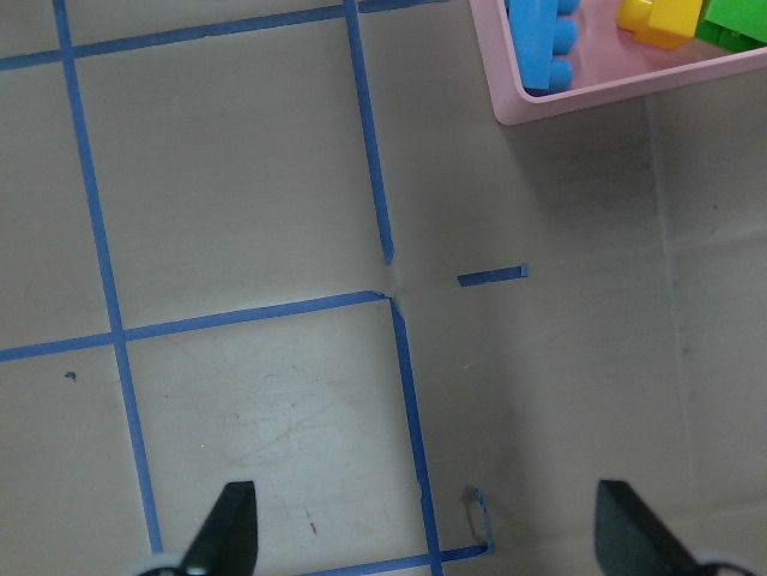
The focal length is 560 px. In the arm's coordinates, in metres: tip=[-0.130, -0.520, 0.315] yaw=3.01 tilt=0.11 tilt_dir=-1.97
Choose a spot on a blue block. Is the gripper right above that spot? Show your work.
Blue block: at (542, 35)
Going straight down, the gripper lands at: (394, 353)
Offset right in the picture ≈ 0.121 m
Offset up in the picture ≈ 0.252 m
Picture right, in the arm's axes = (cos(yaw), sin(yaw)) = (cos(3.01), sin(3.01)) = (-0.991, 0.131)
Picture up, in the arm's axes = (-sin(yaw), cos(yaw)) = (-0.131, -0.991)
Move = offset right × picture right + offset up × picture up = 0.121 × (-0.991, 0.131) + 0.252 × (-0.131, -0.991) = (-0.153, -0.234) m
New position = tip + move = (-0.130, -0.520) + (-0.153, -0.234) = (-0.283, -0.754) m
Length of the move = √((-0.153)² + (-0.234)²) = 0.280 m
Lined up (within 0.02 m)? 0.280 ≥ 0.02, so no
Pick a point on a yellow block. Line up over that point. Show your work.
Yellow block: at (659, 23)
Going straight down, the gripper lands at: (394, 353)
Offset right in the picture ≈ 0.219 m
Offset up in the picture ≈ 0.265 m
Picture right, in the arm's axes = (cos(yaw), sin(yaw)) = (cos(3.01), sin(3.01)) = (-0.991, 0.131)
Picture up, in the arm's axes = (-sin(yaw), cos(yaw)) = (-0.131, -0.991)
Move = offset right × picture right + offset up × picture up = 0.219 × (-0.991, 0.131) + 0.265 × (-0.131, -0.991) = (-0.252, -0.234) m
New position = tip + move = (-0.130, -0.520) + (-0.252, -0.234) = (-0.382, -0.754) m
Length of the move = √((-0.252)² + (-0.234)²) = 0.344 m
Lined up already (within 0.02 m)? 0.344 ≥ 0.02, so no
